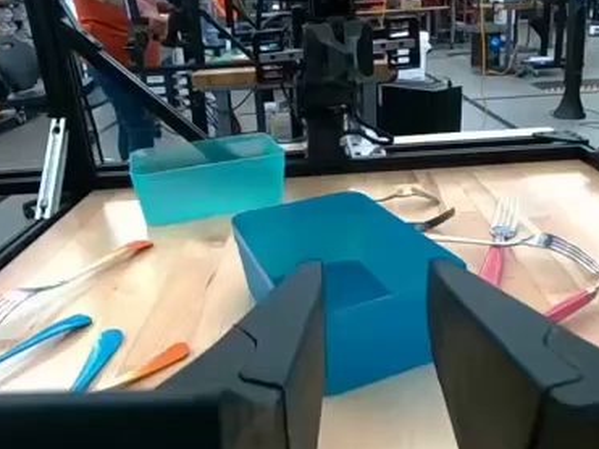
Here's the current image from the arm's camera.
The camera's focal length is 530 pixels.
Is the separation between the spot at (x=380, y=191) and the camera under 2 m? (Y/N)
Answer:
Y
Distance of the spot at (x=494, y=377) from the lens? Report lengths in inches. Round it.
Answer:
Looks like 3 in.
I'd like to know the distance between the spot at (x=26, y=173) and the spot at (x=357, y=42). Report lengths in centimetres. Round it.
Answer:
Around 56 cm.
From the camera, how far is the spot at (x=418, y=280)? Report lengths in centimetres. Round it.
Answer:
Close to 41 cm.
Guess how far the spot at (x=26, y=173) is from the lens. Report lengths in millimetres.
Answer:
Looks like 806 mm.
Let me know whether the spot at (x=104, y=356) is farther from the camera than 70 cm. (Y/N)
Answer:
N
